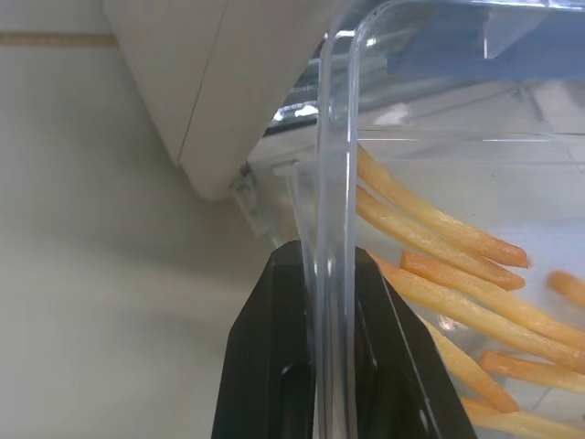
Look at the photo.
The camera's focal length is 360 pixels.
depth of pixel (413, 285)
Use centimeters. 12.0
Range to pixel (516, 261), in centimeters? 13.9
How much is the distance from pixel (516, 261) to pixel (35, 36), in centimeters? 22.9
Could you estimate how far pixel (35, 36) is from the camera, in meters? 0.162
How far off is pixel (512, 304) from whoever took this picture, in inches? 5.1
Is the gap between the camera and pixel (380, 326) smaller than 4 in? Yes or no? Yes.
